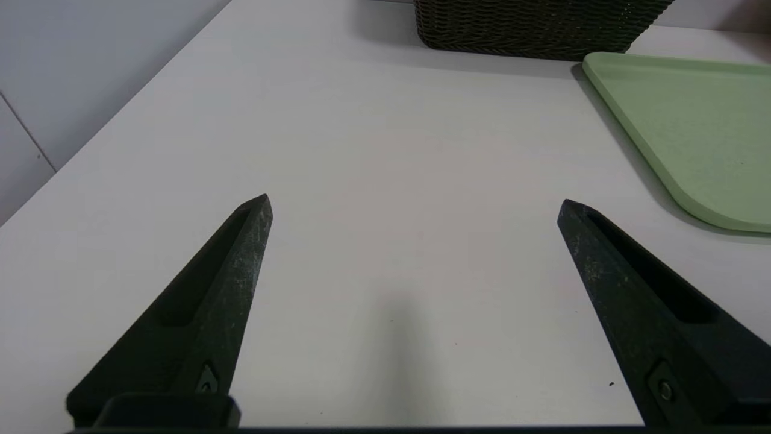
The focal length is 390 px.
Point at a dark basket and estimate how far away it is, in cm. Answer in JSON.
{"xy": [535, 27], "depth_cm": 40.8}
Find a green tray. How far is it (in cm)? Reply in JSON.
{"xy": [693, 120], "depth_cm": 35.4}
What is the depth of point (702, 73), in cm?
43.0
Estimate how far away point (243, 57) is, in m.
0.40
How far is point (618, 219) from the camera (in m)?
0.26
